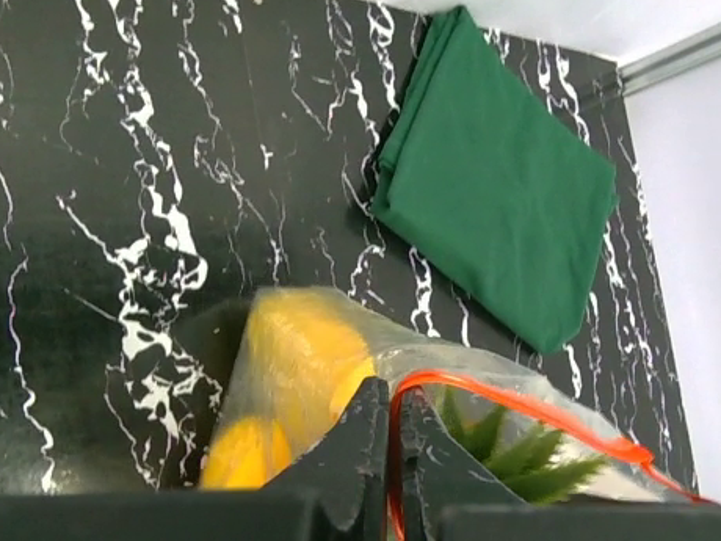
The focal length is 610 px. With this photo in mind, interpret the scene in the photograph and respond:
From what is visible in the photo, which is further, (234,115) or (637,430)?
(637,430)

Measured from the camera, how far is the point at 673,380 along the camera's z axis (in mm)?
706

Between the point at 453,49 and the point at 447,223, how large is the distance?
0.510ft

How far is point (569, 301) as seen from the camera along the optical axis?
0.575m

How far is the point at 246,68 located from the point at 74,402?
0.796ft

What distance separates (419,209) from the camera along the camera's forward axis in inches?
18.41

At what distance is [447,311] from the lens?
0.503 metres

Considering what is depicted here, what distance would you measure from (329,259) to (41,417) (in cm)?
20.5

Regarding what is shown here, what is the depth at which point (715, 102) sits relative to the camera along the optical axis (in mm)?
702

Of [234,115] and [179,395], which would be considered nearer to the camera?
[179,395]

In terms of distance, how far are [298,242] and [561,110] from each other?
37.4 cm

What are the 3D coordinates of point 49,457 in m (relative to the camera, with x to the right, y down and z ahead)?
(-0.160, 0.097, 0.320)

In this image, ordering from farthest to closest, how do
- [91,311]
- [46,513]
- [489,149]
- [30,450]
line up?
[489,149] → [91,311] → [30,450] → [46,513]

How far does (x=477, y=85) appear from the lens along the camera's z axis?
0.543m

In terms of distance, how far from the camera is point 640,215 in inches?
28.28

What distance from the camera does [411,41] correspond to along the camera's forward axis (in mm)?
533

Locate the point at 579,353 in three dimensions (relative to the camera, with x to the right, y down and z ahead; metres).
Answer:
(0.220, 0.084, 0.597)
